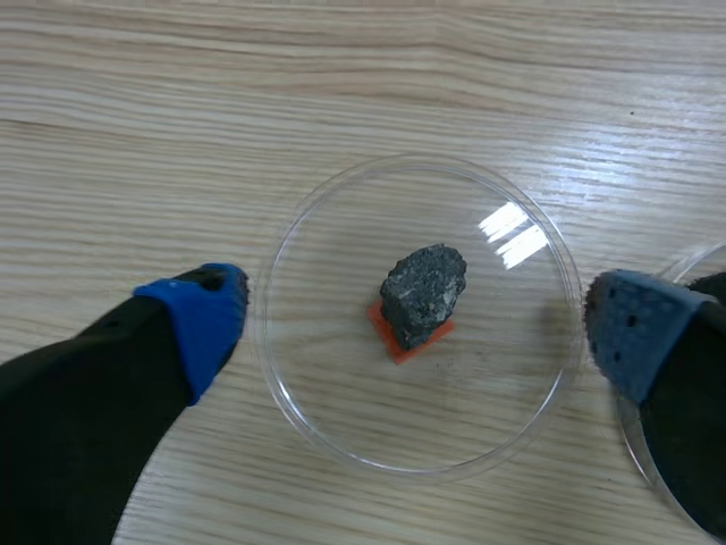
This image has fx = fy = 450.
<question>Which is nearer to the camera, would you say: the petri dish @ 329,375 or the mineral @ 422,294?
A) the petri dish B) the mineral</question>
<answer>B</answer>
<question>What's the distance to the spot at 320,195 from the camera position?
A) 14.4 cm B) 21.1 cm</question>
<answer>A</answer>
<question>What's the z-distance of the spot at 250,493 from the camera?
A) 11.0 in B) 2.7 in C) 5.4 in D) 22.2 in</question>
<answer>C</answer>
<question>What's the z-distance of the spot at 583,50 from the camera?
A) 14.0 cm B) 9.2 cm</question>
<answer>A</answer>
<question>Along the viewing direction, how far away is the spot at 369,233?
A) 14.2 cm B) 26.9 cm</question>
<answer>A</answer>
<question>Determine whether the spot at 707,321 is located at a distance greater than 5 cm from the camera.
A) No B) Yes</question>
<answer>B</answer>
